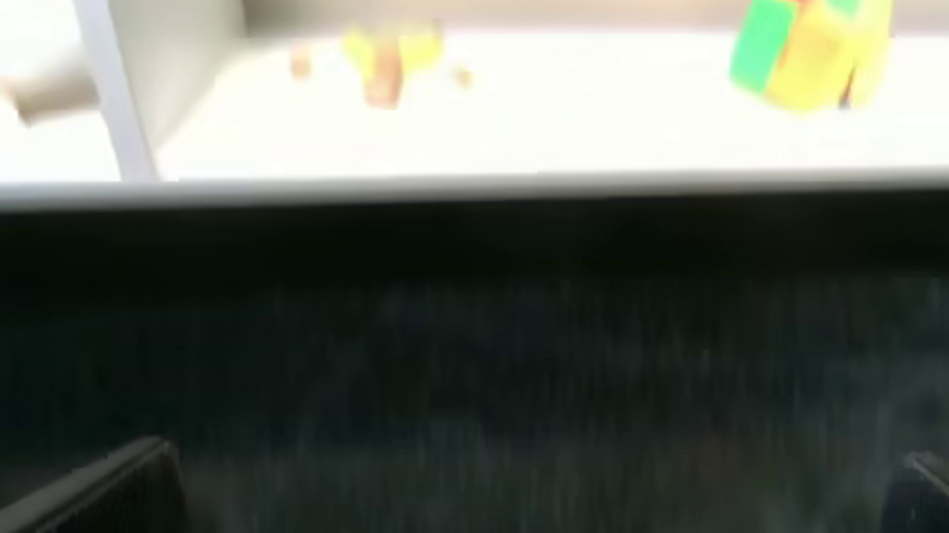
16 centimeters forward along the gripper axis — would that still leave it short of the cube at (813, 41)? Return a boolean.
true

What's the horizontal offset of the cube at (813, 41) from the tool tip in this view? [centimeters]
12.5 centimeters to the right

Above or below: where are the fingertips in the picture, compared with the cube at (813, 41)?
below

